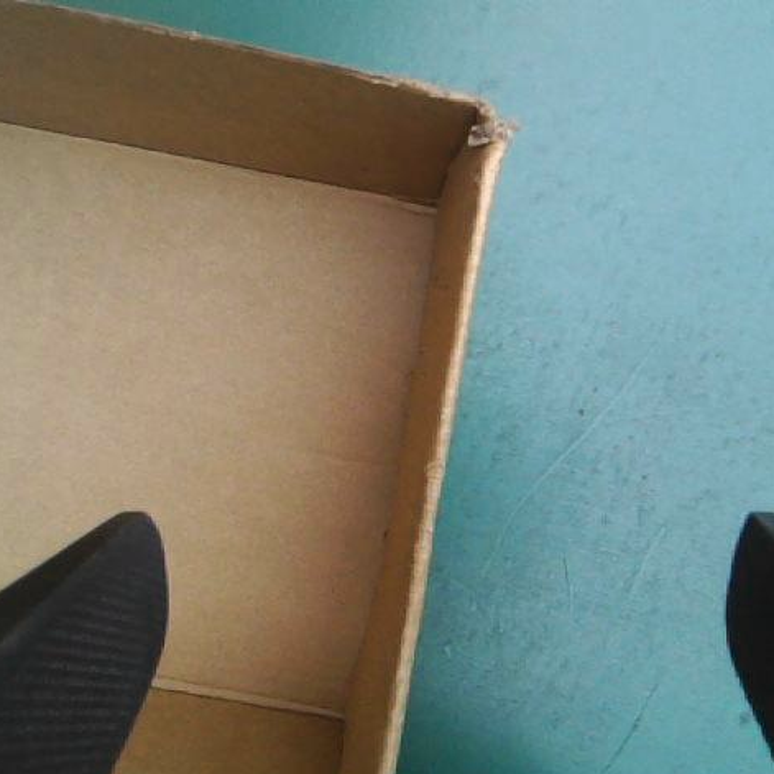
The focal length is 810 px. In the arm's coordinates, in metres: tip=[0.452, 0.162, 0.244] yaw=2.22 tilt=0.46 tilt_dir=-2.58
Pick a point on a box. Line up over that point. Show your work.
Box: pixel (198, 250)
Where the gripper would land: (429, 526)
Gap right in the picture ≈ -0.078 m
Gap up in the picture ≈ 0.081 m
Picture right, in the arm's axes = (cos(yaw), sin(yaw)) = (cos(2.22), sin(2.22)) = (-0.605, 0.797)
Picture up, in the arm's axes = (-sin(yaw), cos(yaw)) = (-0.797, -0.605)
Move = gap right * picture right + gap up * picture up = -0.078 * (-0.605, 0.797) + 0.081 * (-0.797, -0.605) = (-0.017, -0.111) m
Goal = tip + move = (0.452, 0.162) + (-0.017, -0.111) = (0.435, 0.051) m
Length of the move = sqrt((-0.017)^2 + (-0.111)^2) = 0.112 m
Already lined up (within 0.02 m)? 0.112 >= 0.02, so no
